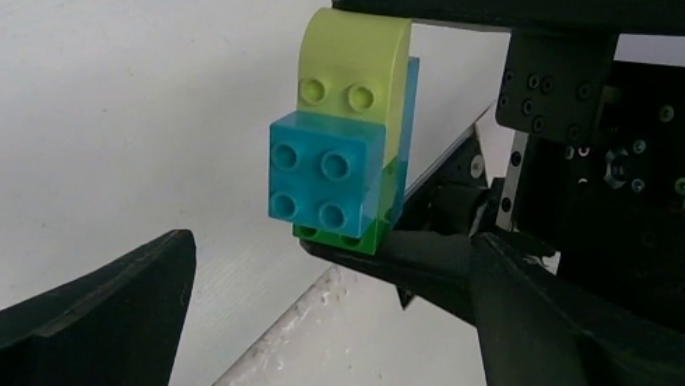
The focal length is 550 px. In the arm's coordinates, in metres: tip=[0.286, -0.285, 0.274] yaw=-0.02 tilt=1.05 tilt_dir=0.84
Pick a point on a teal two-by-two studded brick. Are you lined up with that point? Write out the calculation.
Teal two-by-two studded brick: at (323, 157)
Going straight down, the gripper lands at: (15, 161)
Error right in the picture ≈ 0.006 m
Error up in the picture ≈ 0.022 m
Picture right, in the arm's axes = (cos(yaw), sin(yaw)) = (cos(-0.02), sin(-0.02)) = (1.000, -0.020)
Picture up, in the arm's axes = (-sin(yaw), cos(yaw)) = (0.020, 1.000)
Move = error right × picture right + error up × picture up = 0.006 × (1.000, -0.020) + 0.022 × (0.020, 1.000) = (0.006, 0.022) m
Goal = tip + move = (0.286, -0.285) + (0.006, 0.022) = (0.292, -0.263) m
Length of the move = √(0.006² + 0.022²) = 0.023 m
Lined up (within 0.02 m)? 0.023 ≥ 0.02, so no
